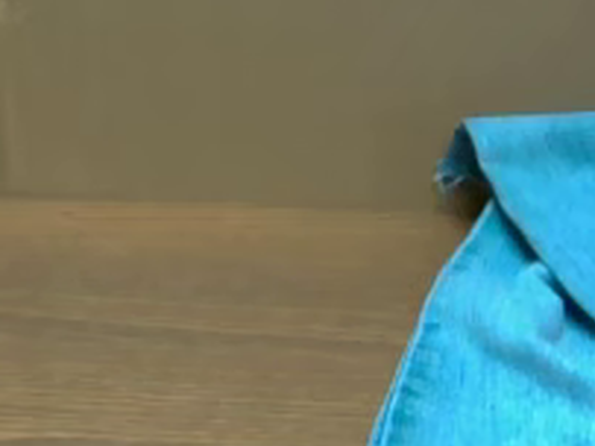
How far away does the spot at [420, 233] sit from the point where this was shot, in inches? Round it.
24
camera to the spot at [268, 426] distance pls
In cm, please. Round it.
42
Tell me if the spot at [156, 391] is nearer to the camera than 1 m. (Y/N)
Y
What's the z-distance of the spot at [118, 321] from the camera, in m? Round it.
0.49
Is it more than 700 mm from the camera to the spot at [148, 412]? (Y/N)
N
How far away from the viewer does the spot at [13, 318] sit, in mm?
481
